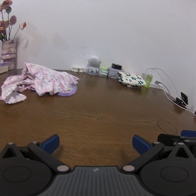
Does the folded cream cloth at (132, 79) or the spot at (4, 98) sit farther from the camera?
The folded cream cloth at (132, 79).

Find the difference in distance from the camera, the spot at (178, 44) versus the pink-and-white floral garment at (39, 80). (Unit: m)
It's 0.356 m deeper.

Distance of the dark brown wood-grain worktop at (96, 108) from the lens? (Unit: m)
0.324 m.

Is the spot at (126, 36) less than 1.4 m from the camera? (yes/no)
yes

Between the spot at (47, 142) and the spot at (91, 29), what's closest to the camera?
The spot at (47, 142) is nearer.

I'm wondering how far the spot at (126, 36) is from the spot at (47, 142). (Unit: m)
It's about 0.827 m.

